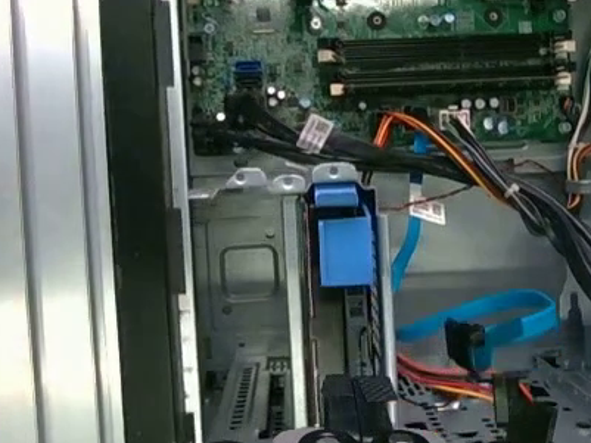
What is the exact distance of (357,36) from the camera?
0.359m

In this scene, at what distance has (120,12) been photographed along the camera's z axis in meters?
0.204

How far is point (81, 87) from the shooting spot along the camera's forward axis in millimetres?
380

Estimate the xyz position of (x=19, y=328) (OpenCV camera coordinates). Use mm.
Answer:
(-180, 70, 393)

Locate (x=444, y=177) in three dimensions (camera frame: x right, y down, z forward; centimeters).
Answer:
(8.2, -2.4, 31.9)

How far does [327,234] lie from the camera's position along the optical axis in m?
0.228

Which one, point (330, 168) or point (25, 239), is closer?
point (330, 168)

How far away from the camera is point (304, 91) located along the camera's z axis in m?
0.361

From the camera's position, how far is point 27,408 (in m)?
0.397

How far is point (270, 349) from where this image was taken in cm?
38.8

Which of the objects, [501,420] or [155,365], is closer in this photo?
[155,365]

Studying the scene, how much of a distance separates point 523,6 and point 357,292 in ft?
0.784

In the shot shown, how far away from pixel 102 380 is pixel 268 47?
0.243 metres

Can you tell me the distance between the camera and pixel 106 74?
20.6cm

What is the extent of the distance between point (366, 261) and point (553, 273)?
0.218 m

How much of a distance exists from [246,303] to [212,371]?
4.9 centimetres

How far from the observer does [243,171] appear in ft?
0.738

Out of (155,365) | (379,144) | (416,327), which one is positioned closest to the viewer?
(155,365)

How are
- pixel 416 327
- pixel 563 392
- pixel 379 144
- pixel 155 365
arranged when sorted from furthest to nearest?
pixel 563 392 → pixel 379 144 → pixel 416 327 → pixel 155 365

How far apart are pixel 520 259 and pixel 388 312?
187 mm

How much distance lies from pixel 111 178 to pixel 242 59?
0.175 metres

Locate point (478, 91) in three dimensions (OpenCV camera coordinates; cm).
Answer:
(11.5, -8.1, 35.8)

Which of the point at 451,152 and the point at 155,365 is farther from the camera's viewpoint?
the point at 451,152
